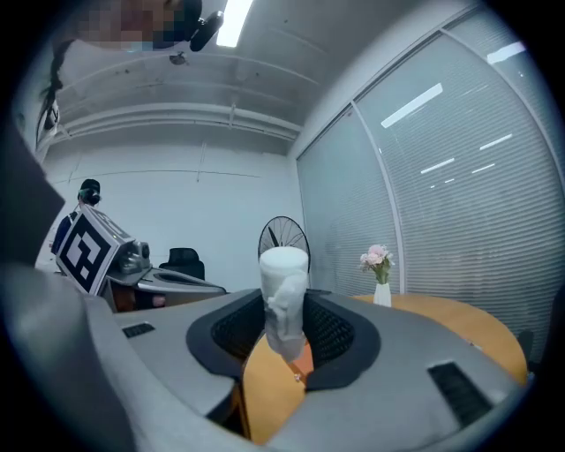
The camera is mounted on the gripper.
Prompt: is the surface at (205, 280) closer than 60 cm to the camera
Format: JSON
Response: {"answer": false}

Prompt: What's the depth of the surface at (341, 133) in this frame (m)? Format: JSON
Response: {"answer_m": 1.121}

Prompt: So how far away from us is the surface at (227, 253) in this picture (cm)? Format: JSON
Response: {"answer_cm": 156.5}

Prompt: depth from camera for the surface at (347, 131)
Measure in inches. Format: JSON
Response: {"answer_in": 41.3}

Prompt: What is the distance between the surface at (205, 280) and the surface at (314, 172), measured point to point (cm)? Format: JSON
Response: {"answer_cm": 186.7}

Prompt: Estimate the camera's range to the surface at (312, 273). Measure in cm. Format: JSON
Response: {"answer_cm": 158.9}

